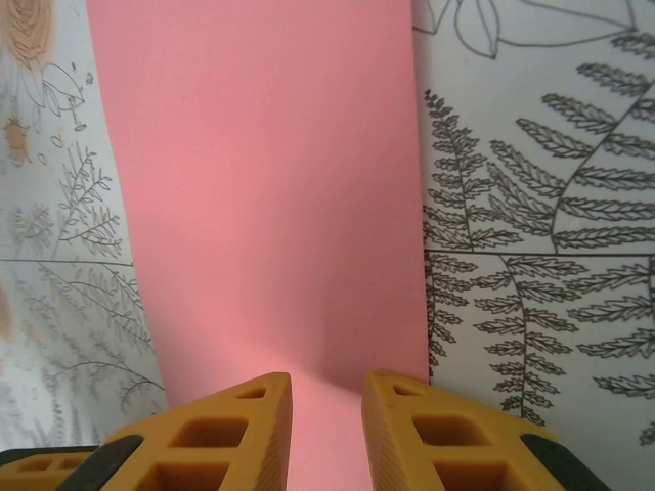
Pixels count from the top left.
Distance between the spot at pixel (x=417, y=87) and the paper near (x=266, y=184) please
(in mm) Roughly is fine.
41 mm

